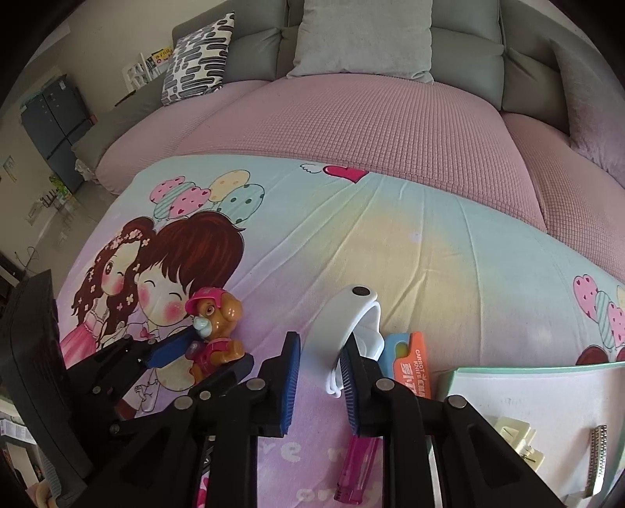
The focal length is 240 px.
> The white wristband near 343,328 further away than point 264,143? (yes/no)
No
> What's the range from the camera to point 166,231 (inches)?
10.0 in
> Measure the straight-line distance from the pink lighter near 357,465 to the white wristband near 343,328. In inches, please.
4.3 in
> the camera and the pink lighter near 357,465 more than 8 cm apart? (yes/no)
Yes
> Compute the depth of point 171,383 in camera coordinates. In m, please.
0.173 m
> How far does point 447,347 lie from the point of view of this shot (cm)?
15.5 cm
